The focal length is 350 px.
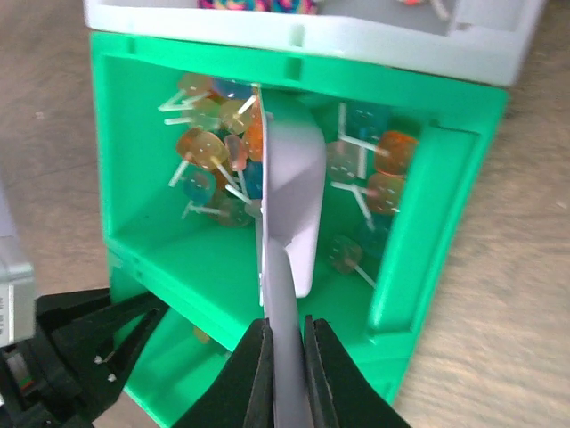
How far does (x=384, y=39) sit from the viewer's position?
10.1 cm

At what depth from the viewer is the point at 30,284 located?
167mm

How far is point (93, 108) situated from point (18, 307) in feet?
0.76

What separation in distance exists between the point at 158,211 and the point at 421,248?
0.16 m

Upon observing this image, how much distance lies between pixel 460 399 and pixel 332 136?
0.524 feet

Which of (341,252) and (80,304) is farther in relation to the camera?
(80,304)

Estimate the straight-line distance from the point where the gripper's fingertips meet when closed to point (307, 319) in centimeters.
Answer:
1.0

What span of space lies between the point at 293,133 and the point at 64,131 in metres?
0.36

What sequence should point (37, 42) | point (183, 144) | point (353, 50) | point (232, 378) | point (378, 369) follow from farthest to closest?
point (37, 42), point (183, 144), point (378, 369), point (353, 50), point (232, 378)

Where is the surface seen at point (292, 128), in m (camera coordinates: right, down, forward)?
(0.003, -0.029, 0.120)

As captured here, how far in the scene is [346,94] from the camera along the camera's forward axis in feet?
0.35

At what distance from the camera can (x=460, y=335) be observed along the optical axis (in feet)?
0.59

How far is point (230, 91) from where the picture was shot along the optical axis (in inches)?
7.33

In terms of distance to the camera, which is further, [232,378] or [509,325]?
[509,325]

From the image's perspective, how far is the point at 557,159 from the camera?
0.456ft

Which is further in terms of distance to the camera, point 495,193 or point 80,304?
point 80,304

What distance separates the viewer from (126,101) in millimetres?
184

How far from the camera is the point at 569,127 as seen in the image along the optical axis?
5.30 inches

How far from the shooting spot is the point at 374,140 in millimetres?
169

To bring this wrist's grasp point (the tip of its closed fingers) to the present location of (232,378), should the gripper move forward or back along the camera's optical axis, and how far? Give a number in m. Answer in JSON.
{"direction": "back", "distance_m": 0.032}

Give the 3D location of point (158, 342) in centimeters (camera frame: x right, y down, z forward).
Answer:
(-9.5, 9.9, 26.5)

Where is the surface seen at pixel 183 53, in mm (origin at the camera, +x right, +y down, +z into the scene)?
(-40, -64, 139)

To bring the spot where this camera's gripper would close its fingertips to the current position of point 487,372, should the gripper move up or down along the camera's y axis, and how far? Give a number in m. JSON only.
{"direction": "down", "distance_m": 0.047}

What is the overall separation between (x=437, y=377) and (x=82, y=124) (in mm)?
382

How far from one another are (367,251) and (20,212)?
22.44 inches

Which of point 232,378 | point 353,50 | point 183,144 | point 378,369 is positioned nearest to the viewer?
point 232,378

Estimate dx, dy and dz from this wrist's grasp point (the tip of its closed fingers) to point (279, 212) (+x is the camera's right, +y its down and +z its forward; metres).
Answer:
(-0.003, -0.035, 0.026)
